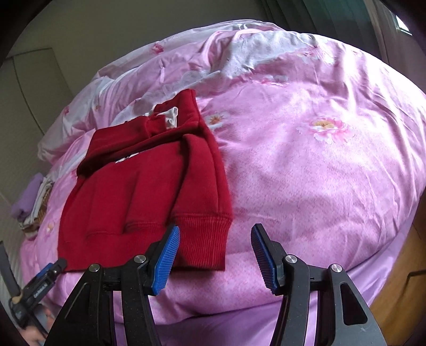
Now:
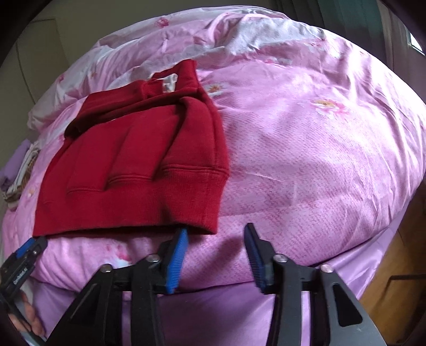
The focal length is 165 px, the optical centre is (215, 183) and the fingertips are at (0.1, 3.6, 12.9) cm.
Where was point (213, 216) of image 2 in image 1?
[220, 260]
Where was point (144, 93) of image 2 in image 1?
[148, 131]
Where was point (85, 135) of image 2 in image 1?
[98, 175]
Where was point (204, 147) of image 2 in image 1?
[208, 194]
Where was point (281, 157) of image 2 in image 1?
[279, 196]
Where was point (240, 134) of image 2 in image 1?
[240, 176]
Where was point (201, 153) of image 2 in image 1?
[205, 200]
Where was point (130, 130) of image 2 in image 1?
[139, 174]
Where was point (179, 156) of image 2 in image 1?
[187, 203]
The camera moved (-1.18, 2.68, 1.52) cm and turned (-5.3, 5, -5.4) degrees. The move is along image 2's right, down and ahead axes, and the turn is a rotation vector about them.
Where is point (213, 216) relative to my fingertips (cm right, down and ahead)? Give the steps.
In image 1: (220, 260)
Lens distortion: too large to triangulate
Depth by eye ≈ 11.7 cm
Right of the camera = (x - centre x) * depth / focal length = (213 - 215) * 11.7 / 165 = -0.1 cm
Down from the camera = (y - centre y) * depth / focal length = (216 - 183) * 11.7 / 165 = 2.3 cm
From the fingertips = (right, down, depth) - fingertips = (-0.1, 2.3, 11.7) - (0.1, 3.6, 12.9) = (-0.2, -1.3, -1.2) cm
Between the fingers? maybe
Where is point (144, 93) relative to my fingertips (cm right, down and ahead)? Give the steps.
In image 1: (148, 131)
Lens distortion: too large to triangulate
Depth by eye ≈ 24.7 cm
Right of the camera ≈ -12.9 cm
Down from the camera ≈ -16.3 cm
From the fingertips = (right, down, depth) - fingertips = (-12.9, -16.3, 24.7) - (0.1, 3.6, 12.9) = (-13.0, -19.9, 11.8) cm
Between the fingers? no
